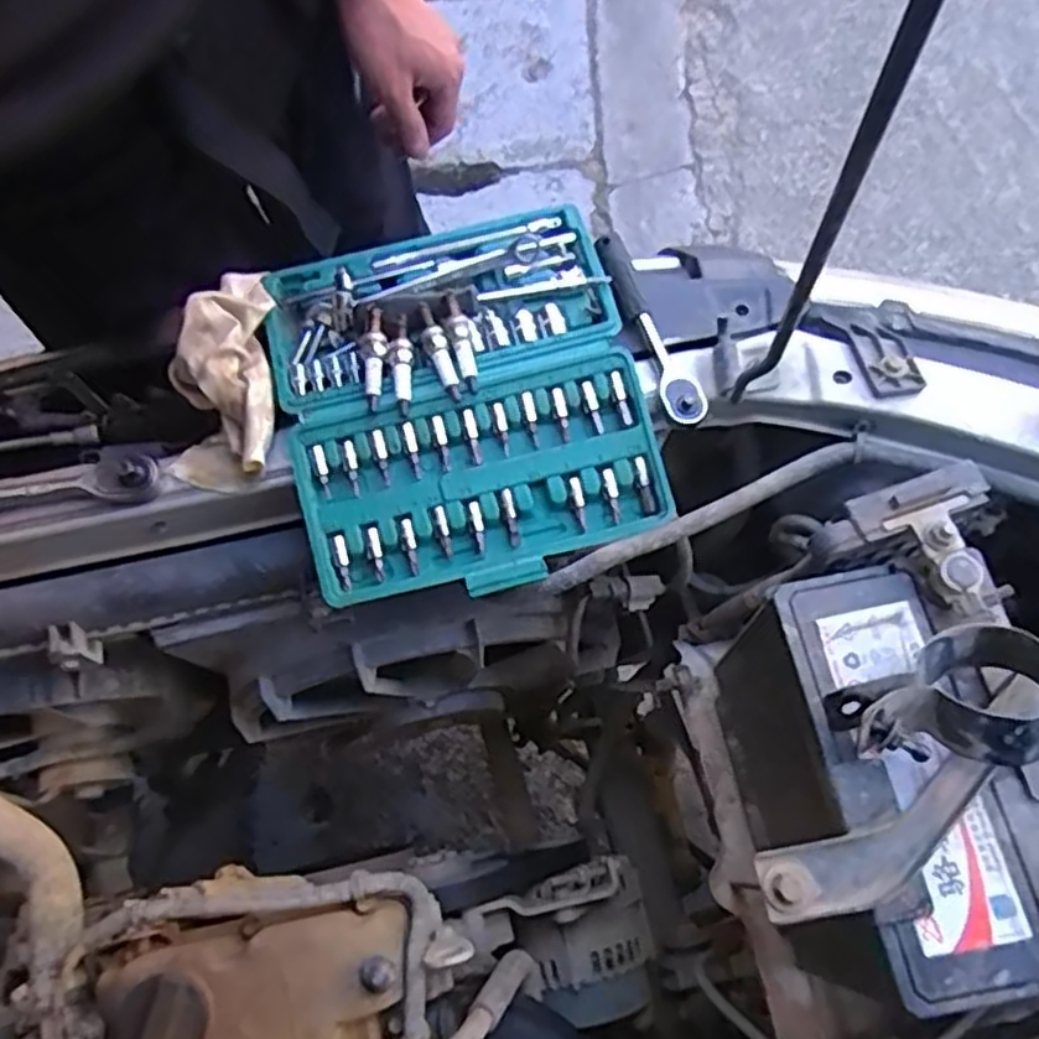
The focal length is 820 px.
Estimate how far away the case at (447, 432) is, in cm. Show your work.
Edges: (289, 454), (636, 374)
Real size parallel to the image plane ≈ 23.8 cm
Apparent size = √((636 - 289)² + (454 - 374)²) = 356 px
Depth = focal length · real size / apparent size = 820 · 23.8 / 356 = 54.8 cm
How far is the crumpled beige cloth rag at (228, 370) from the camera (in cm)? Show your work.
Edges: (225, 275), (225, 491)
Real size parallel to the image plane ≈ 14.5 cm
Apparent size = 491 - 275 = 216 px
Depth = focal length · real size / apparent size = 820 · 14.5 / 216 = 55.0 cm
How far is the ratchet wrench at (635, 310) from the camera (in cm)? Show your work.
Edges: (601, 235), (696, 425)
Real size parallel to the image plane ≈ 14.4 cm
Apparent size = √((696 - 601)² + (425 - 235)²) = 212 px
Depth = focal length · real size / apparent size = 820 · 14.4 / 212 = 55.7 cm
